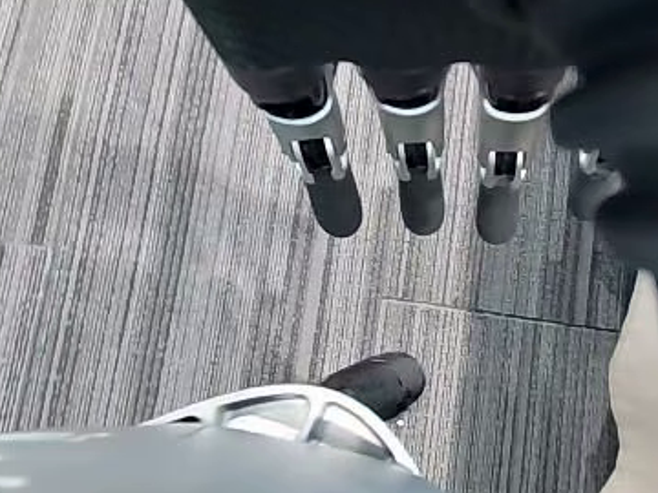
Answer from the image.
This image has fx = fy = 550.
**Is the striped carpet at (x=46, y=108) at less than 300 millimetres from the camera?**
no

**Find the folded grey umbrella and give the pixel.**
not in this picture

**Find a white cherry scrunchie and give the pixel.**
no white cherry scrunchie in this image

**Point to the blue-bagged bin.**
not in the image

